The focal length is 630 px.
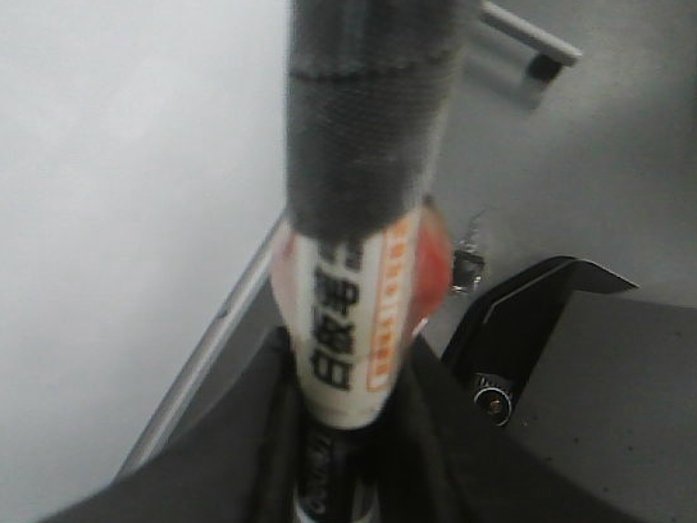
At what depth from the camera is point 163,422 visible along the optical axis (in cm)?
34.7

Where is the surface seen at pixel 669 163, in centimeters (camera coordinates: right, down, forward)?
(60.5, -18.5, 118.8)

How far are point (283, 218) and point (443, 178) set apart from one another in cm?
83.0

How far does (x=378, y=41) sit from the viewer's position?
6.1cm

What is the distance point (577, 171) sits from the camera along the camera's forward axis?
1.165m

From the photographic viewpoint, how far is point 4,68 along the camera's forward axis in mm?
223

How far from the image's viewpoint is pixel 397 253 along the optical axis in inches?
3.17

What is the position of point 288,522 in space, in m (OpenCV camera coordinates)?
(-0.008, 0.037, 0.091)

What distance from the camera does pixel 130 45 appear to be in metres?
0.249

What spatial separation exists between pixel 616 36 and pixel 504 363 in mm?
760

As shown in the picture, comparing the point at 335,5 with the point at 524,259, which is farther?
the point at 524,259

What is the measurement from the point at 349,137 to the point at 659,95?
134.1 centimetres

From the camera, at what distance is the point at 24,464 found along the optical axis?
0.298m

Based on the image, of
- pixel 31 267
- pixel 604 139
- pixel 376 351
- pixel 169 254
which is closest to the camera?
pixel 376 351

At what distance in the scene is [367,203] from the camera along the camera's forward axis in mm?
74

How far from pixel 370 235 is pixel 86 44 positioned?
208 millimetres

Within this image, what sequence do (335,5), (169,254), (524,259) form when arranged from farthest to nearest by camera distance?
(524,259), (169,254), (335,5)

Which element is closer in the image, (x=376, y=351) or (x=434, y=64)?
(x=434, y=64)

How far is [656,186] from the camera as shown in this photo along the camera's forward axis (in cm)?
117.3

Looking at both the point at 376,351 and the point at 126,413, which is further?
the point at 126,413

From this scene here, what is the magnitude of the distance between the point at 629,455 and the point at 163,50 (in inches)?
21.91

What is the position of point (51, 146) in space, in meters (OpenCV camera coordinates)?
(-0.116, -0.045, 0.245)

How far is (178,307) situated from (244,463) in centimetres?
25.8
